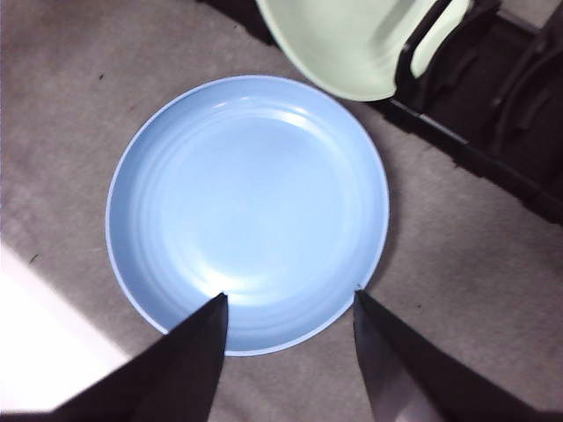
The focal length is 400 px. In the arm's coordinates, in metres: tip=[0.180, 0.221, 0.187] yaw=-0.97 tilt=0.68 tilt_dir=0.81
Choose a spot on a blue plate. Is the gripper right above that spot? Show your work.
Blue plate: pixel (246, 211)
Spot straight below the gripper: (323, 317)
Offset right in the picture: about -0.058 m
Offset up in the picture: about 0.078 m
Picture right, in the arm's axes = (cos(yaw), sin(yaw)) = (cos(-0.97), sin(-0.97)) = (0.565, -0.825)
Picture up, in the arm's axes = (-sin(yaw), cos(yaw)) = (0.825, 0.565)
Move = offset right * picture right + offset up * picture up = -0.058 * (0.565, -0.825) + 0.078 * (0.825, 0.565) = (0.032, 0.092) m
Target = tip + move = (0.180, 0.221) + (0.032, 0.092) = (0.212, 0.313) m
Distance to move = sqrt(0.032^2 + 0.092^2) = 0.097 m
Lined up (within 0.02 m)? 0.097 >= 0.02, so no
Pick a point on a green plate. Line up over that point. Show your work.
Green plate: pixel (352, 44)
Spot straight below the gripper: (323, 317)
Offset right in the picture: about 0.025 m
Offset up in the picture: about 0.188 m
Picture right, in the arm's axes = (cos(yaw), sin(yaw)) = (cos(-0.97), sin(-0.97)) = (0.565, -0.825)
Picture up, in the arm's axes = (-sin(yaw), cos(yaw)) = (0.825, 0.565)
Move = offset right * picture right + offset up * picture up = 0.025 * (0.565, -0.825) + 0.188 * (0.825, 0.565) = (0.169, 0.086) m
Target = tip + move = (0.180, 0.221) + (0.169, 0.086) = (0.349, 0.307) m
Distance to move = sqrt(0.169^2 + 0.086^2) = 0.190 m
Lined up already (within 0.02 m)? 0.190 >= 0.02, so no
